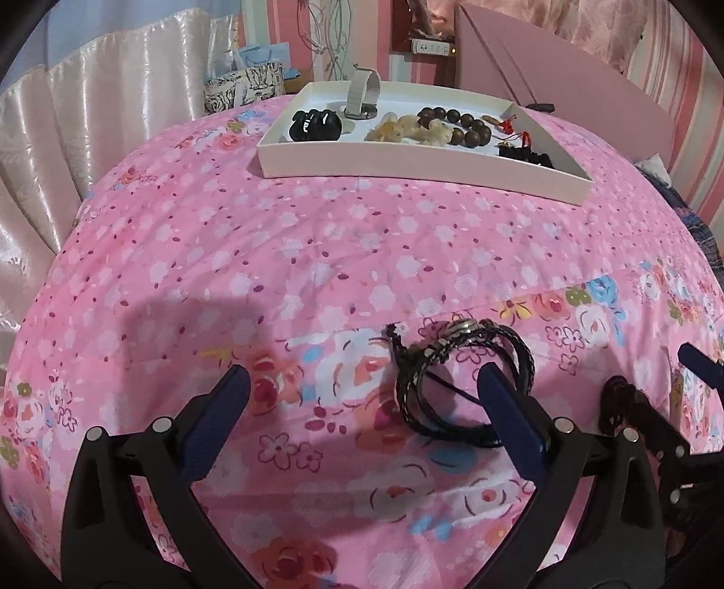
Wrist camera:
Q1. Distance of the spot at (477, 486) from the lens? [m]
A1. 0.091 meters.

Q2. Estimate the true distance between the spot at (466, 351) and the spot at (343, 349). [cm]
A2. Roughly 6.3 centimeters.

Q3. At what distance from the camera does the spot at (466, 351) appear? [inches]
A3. The camera is 5.3 inches from the spot at (466, 351).

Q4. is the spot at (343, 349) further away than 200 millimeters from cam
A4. No

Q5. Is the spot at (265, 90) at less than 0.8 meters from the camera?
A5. Yes

